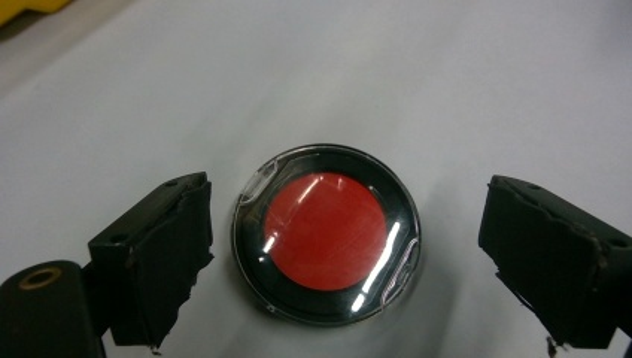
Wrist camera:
Operator: Can you tell whether the red disc is broader than 7 centimeters? Reply YES or NO.
Robot: NO
Operator: Tell me how far into the scene the red disc sits, measured from the camera. In centimeters, please.
Robot: About 10.8 centimeters
